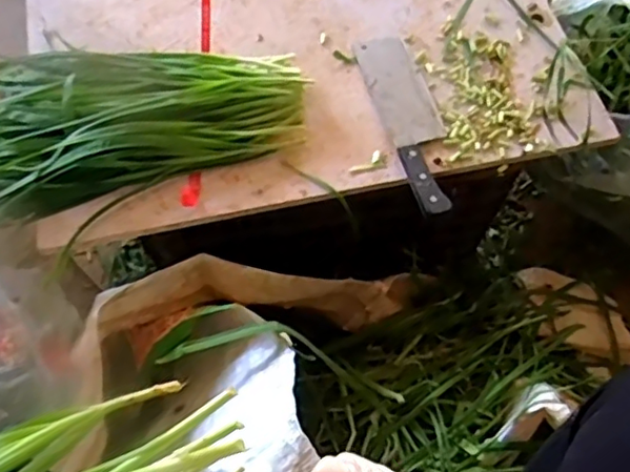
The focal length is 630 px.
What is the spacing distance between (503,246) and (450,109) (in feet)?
1.198

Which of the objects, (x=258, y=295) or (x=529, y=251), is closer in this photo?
(x=258, y=295)

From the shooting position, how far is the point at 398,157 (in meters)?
0.714

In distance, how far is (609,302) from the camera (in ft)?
3.200

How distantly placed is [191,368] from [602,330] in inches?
23.97

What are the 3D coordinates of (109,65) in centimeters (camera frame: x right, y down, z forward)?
(-23.6, -19.7, 74.3)

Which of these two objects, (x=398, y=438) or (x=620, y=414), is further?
(x=398, y=438)

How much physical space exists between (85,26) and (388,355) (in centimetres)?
57.6

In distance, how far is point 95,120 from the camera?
69.9cm

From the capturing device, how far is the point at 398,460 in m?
0.695

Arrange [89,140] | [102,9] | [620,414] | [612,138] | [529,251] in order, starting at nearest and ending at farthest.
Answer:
[620,414], [89,140], [612,138], [102,9], [529,251]

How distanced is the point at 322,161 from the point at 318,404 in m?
0.293

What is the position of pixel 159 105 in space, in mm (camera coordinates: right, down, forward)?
(-171, -144, 705)

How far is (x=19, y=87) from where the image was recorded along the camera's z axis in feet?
2.569

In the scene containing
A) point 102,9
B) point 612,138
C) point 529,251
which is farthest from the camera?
point 529,251

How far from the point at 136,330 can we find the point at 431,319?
0.374m

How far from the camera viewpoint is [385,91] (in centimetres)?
76.5

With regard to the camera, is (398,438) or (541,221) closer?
(398,438)

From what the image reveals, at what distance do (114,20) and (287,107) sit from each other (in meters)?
0.280

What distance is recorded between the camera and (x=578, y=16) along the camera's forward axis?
2.953 ft

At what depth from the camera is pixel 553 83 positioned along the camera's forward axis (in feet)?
2.535

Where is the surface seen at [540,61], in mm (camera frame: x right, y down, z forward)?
(297, -230, 816)

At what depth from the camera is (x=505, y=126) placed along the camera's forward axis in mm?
750
